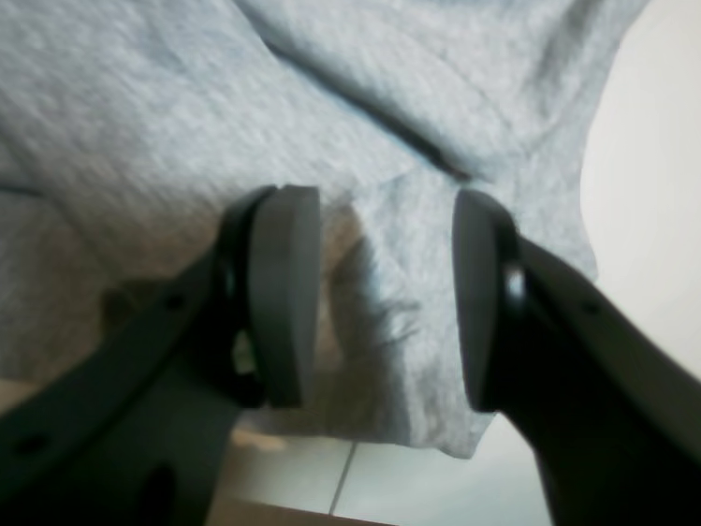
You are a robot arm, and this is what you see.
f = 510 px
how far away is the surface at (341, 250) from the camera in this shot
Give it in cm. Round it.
16cm.
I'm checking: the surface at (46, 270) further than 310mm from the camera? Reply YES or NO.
NO.
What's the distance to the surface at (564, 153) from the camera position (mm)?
172mm.
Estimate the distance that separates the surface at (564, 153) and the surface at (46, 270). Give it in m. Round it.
0.17m.
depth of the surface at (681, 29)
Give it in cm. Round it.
18cm.
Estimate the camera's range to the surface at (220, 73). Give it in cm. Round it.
14cm.
